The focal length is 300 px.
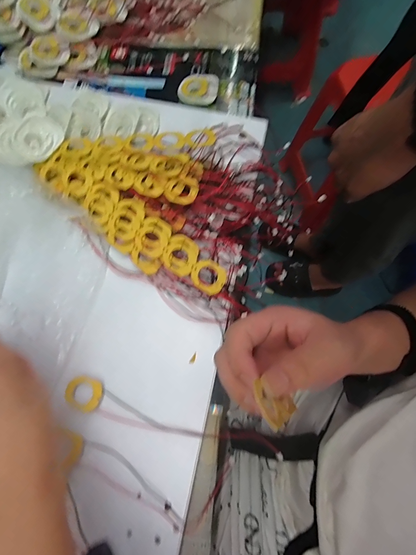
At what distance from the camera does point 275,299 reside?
111.3 centimetres

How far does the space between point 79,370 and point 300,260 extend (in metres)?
0.899

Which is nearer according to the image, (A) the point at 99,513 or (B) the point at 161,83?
(A) the point at 99,513

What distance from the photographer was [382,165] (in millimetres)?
292

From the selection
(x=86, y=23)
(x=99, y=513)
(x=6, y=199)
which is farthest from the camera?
(x=86, y=23)

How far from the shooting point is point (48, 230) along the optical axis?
0.357m

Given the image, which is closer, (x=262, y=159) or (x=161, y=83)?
(x=262, y=159)

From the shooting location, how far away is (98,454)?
303 millimetres

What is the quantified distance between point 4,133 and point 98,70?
20.0 cm

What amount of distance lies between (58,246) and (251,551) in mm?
517

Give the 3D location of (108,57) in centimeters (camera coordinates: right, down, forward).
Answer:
(-16.0, -35.5, 48.0)

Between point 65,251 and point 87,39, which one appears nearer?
point 65,251

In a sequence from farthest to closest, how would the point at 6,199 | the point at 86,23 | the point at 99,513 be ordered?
the point at 86,23, the point at 6,199, the point at 99,513

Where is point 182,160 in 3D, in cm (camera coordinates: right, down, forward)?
(-3.2, -14.5, 36.8)

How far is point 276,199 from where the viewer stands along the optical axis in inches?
15.91

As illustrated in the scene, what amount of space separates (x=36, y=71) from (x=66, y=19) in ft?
0.289

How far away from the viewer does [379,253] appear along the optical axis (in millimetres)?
597

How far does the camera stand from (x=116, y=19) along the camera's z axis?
47.4 centimetres

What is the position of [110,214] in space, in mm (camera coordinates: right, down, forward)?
(-116, -74, 352)

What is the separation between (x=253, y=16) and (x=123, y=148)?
0.340m

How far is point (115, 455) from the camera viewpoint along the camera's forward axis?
11.97 inches

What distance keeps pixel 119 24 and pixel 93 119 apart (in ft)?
0.761

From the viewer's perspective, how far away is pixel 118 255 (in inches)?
14.05
